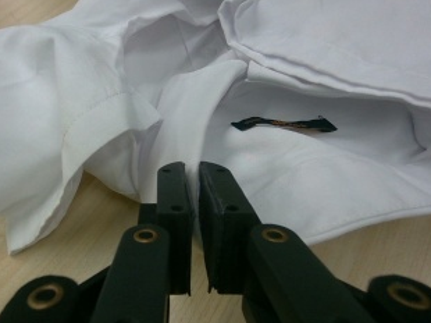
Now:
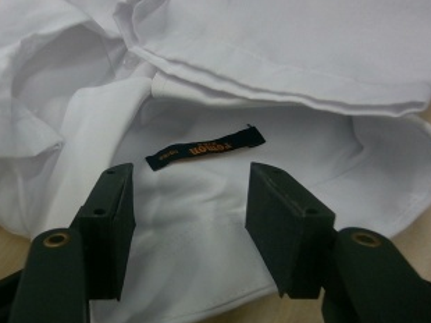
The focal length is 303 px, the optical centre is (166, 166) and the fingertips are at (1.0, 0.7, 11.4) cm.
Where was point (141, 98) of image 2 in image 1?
[229, 83]
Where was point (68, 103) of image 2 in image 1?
[165, 84]
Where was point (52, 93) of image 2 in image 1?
[144, 73]
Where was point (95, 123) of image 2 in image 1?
[188, 103]
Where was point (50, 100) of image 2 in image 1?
[142, 78]
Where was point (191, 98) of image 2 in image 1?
[287, 85]
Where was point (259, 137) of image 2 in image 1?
[330, 125]
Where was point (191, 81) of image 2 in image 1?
[288, 73]
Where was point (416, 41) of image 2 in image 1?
out of view
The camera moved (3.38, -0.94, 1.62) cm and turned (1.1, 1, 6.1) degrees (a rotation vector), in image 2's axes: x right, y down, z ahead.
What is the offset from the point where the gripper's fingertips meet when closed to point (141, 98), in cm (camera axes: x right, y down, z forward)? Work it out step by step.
Same point in image 1: (229, 83)
Lens distortion: small
Without the rotation = (229, 83) rotated by (-1.1, -1, -6.1) degrees = (214, 84)
Shift in x = 214 - 141 = 73 px
Pixels from centre = 214 - 166 = 48 px
Depth = (focal length * move right - pixels from centre * move ahead) / shift = (303 * 3.38 - 48 * 1.62) / 73 = (1024.14 - 77.76) / 73 = 946.38 / 73 = 13.0 cm
Right of the camera = (x - centre x) * depth / focal length = (141 - 166) * 13.0 / 303 = -1.1 cm
Down from the camera = (y - centre y) * depth / focal length = (98 - 166) * 13.0 / 303 = -2.9 cm
From the fingertips = (right, down, depth) - fingertips = (-1.1, -2.9, 13.0) - (1.0, 0.7, 11.4) = (-2.1, -3.6, 1.6) cm
Would the fingertips close on that exact spot? no
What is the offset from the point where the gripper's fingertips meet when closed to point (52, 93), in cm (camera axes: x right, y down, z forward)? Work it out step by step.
Same point in image 1: (144, 73)
Lens distortion: small
Without the rotation = (144, 73) rotated by (-1.1, -1, -6.1) degrees = (129, 82)
Shift in x = 129 - 52 = 77 px
Pixels from centre = 129 - 166 = -37 px
Depth = (focal length * move right - pixels from centre * move ahead) / shift = (303 * 3.38 - (-37) * 1.62) / 77 = (1024.14 - (-59.94)) / 77 = 1084.08 / 77 = 14.1 cm
Right of the camera = (x - centre x) * depth / focal length = (52 - 166) * 14.1 / 303 = -5.3 cm
Down from the camera = (y - centre y) * depth / focal length = (93 - 166) * 14.1 / 303 = -3.4 cm
From the fingertips = (right, down, depth) - fingertips = (-5.3, -3.4, 14.1) - (1.0, 0.7, 11.4) = (-6.3, -4.1, 2.7) cm
Would the fingertips close on that exact spot? no
